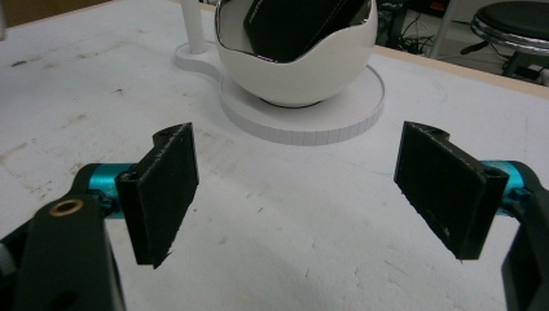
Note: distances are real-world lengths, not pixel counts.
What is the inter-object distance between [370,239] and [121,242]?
0.156 m

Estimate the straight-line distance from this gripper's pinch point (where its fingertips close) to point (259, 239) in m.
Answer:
0.081

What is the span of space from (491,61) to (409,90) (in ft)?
6.461

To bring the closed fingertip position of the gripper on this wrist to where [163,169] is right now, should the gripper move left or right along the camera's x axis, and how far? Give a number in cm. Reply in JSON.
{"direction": "left", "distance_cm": 4.2}

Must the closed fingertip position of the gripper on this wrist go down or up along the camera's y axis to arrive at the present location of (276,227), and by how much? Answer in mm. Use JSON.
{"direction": "down", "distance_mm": 40}

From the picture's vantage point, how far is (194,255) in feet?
0.553

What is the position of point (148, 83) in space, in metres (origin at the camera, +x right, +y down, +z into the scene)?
(-0.141, -0.080, 0.315)

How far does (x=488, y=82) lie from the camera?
319 mm

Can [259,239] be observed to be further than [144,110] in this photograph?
No

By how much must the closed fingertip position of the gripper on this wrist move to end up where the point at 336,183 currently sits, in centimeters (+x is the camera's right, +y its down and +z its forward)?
(3.7, 1.4, 9.6)

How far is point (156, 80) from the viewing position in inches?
12.57

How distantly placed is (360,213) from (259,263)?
7.5 centimetres

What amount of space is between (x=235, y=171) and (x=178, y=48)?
0.216m

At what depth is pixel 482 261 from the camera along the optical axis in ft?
0.541

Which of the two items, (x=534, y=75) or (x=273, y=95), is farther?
(x=534, y=75)

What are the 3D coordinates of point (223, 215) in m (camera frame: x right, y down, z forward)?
(-0.034, 0.041, 0.189)

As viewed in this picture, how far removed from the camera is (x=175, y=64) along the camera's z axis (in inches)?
13.73

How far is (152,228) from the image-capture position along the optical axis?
77mm

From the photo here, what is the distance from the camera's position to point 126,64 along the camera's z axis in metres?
0.350

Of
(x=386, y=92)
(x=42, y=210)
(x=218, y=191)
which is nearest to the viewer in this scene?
(x=42, y=210)

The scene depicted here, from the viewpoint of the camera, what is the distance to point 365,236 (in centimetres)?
17.7

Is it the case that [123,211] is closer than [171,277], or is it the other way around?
[123,211]

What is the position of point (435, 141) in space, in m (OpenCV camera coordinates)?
(0.052, -0.004, 0.090)

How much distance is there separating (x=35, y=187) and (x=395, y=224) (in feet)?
0.850

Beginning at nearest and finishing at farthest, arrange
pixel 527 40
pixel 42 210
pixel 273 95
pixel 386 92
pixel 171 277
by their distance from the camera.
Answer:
pixel 42 210, pixel 171 277, pixel 273 95, pixel 386 92, pixel 527 40

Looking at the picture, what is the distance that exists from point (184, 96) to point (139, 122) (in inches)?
2.16

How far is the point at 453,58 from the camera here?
178.8cm
